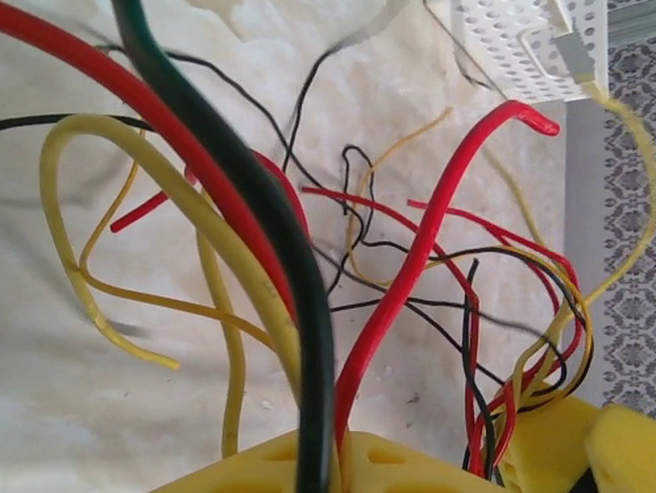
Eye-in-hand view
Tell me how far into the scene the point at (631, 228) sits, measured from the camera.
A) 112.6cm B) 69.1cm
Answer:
B
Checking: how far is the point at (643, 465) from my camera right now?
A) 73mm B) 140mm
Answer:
B
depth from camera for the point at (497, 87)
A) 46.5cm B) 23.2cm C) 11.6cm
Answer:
A
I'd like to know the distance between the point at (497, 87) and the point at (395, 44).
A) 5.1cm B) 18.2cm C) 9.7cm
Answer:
B
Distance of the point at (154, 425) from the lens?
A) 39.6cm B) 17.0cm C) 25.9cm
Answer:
B
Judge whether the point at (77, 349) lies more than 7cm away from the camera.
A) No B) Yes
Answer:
B
